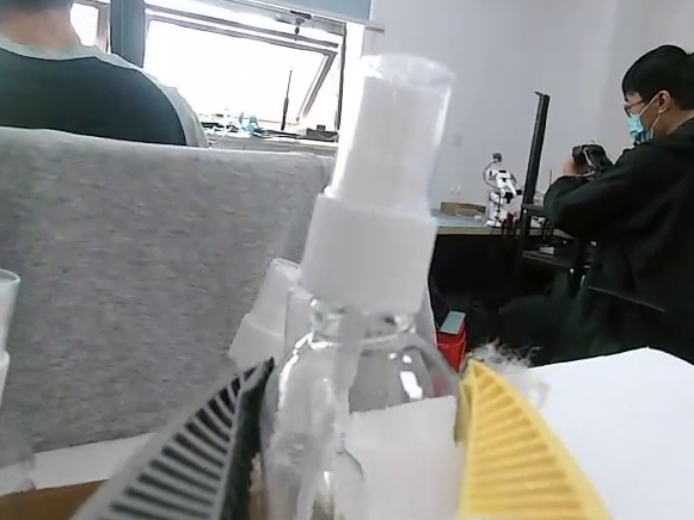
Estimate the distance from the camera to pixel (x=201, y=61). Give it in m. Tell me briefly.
Maybe 2.46 m.
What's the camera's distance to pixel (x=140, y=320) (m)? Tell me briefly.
Roughly 0.32 m.
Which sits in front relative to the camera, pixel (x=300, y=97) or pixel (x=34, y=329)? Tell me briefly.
Pixel (x=34, y=329) is in front.
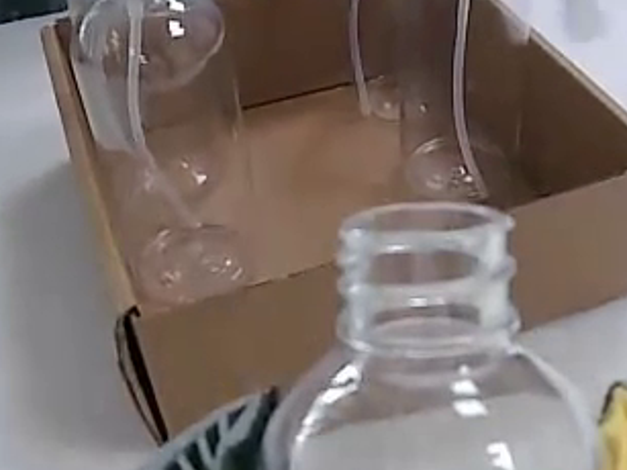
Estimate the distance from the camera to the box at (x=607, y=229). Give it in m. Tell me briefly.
Maybe 0.27 m.
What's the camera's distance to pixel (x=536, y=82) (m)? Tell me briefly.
Roughly 0.31 m.
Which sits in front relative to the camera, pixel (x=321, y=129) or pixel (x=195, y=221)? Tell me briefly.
Pixel (x=195, y=221) is in front.
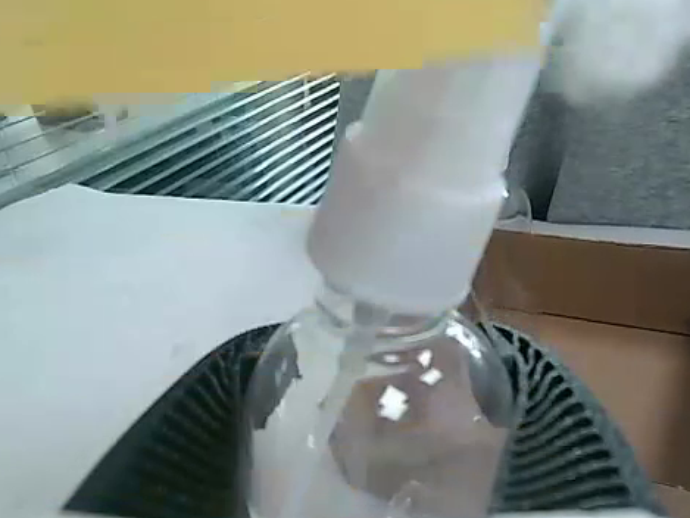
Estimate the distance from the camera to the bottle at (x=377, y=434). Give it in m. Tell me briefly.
Maybe 0.10 m.
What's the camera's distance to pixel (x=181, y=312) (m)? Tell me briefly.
Roughly 0.52 m.
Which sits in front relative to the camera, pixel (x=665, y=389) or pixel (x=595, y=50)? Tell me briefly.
Pixel (x=665, y=389) is in front.
